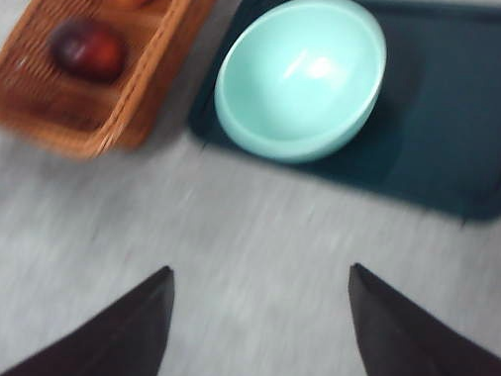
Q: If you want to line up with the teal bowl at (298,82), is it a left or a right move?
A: Hmm, right.
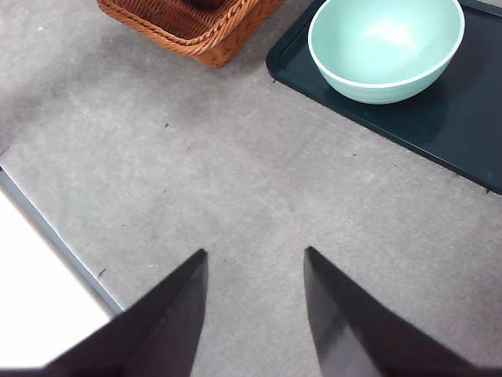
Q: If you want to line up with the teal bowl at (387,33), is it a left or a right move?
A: Hmm, right.
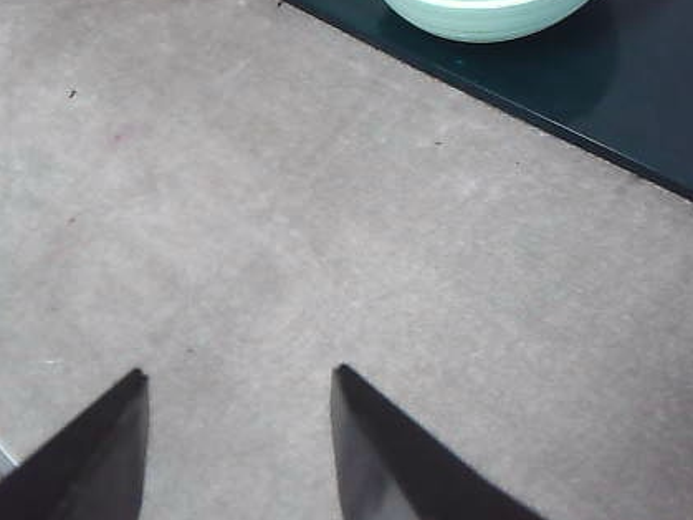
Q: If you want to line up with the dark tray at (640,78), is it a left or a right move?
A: Hmm, right.
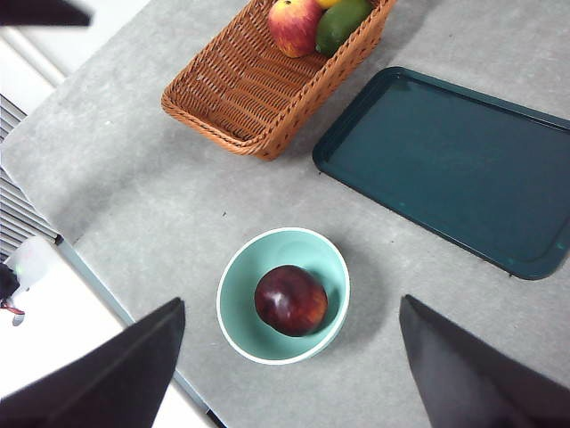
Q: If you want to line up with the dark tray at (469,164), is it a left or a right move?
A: Hmm, right.
